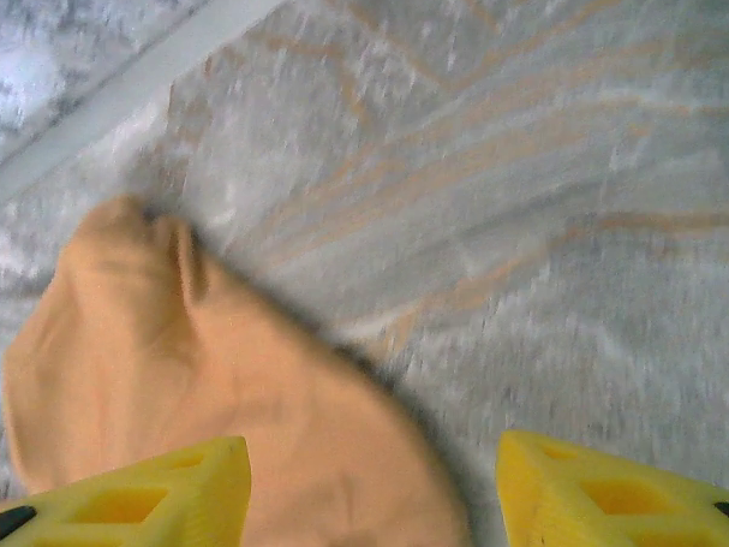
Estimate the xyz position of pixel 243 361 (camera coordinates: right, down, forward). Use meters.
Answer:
(-0.040, 0.029, 0.154)

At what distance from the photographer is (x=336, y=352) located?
14.6 cm

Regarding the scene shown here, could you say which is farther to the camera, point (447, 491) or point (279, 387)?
point (279, 387)

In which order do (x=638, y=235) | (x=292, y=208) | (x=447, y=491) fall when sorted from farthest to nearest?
(x=292, y=208) → (x=447, y=491) → (x=638, y=235)

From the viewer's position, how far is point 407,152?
13.4cm

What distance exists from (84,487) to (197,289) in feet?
0.300

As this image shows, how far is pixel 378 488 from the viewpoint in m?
0.141

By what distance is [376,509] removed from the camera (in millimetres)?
142

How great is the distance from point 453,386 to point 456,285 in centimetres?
2.8

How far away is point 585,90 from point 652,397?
7.5 centimetres

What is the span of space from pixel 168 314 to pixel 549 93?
13.4 centimetres

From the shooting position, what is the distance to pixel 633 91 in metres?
0.109

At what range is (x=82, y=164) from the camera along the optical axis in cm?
19.7

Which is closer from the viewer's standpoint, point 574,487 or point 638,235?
point 574,487

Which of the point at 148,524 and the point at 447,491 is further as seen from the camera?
the point at 447,491

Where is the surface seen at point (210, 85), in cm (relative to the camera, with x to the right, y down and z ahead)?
(-5.4, -6.6, 16.5)

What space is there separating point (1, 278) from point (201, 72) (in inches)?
5.96

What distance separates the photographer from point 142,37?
0.179 m

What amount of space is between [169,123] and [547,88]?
0.132 m

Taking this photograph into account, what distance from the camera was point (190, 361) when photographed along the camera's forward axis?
6.33 inches

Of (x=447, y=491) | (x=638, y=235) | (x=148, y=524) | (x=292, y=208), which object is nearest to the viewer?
(x=148, y=524)

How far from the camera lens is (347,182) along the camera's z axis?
0.468 ft

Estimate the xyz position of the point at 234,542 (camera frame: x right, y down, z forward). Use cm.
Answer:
(-2.4, 5.0, 8.6)
